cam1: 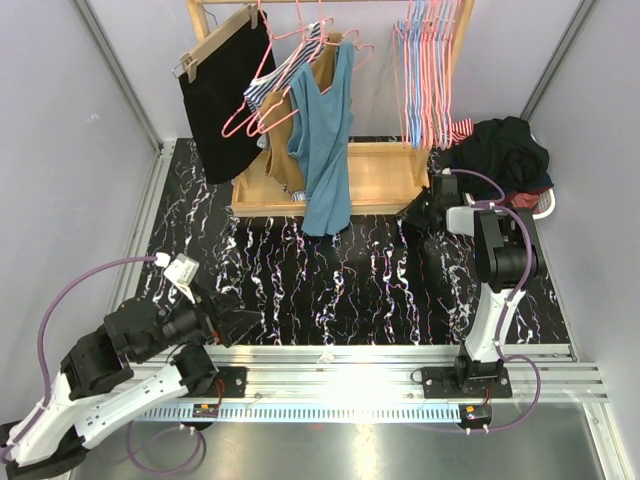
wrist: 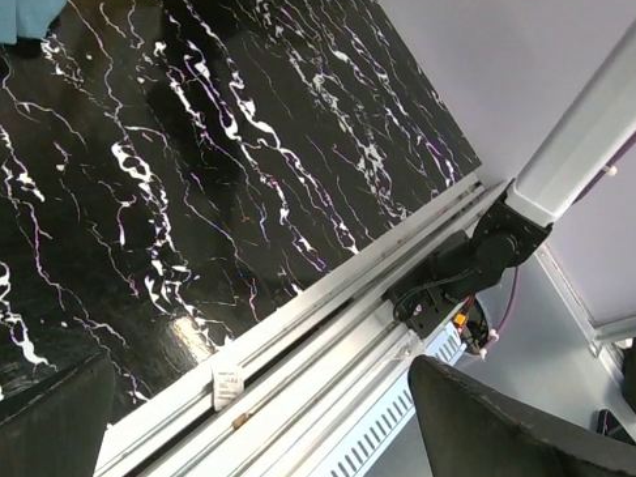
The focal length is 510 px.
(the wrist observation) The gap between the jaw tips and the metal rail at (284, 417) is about 308 millimeters.
